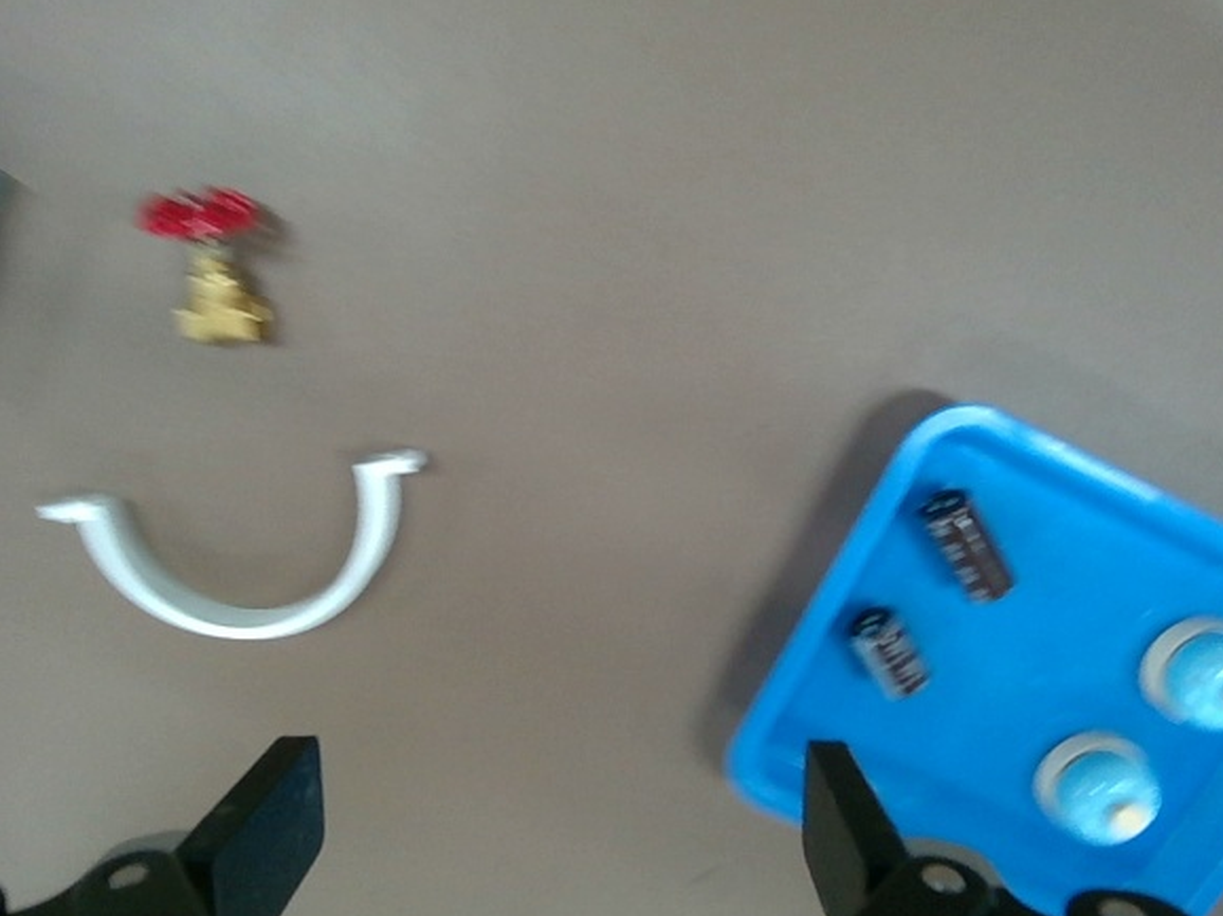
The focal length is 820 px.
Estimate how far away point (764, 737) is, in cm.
49.7
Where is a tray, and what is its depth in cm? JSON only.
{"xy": [1111, 561], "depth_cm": 48.1}
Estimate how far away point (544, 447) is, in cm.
45.6
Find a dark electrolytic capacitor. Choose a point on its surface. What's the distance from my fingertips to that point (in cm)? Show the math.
Where the fingertips would meet: pixel (562, 784), depth ≈ 16.4 cm
Dark electrolytic capacitor: pixel (957, 529), depth ≈ 44.4 cm
Forward = object depth - fingertip depth = 44.4 - 16.4 = 28.0 cm
Right of the fingertips ≈ 19.7 cm
Down from the fingertips ≈ -3.2 cm
Distance = sqrt(forward^2 + right^2 + down^2) = sqrt(28.0^2 + 19.7^2 + (-3.2)^2) = 34.4 cm
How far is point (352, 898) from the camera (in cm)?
52.7
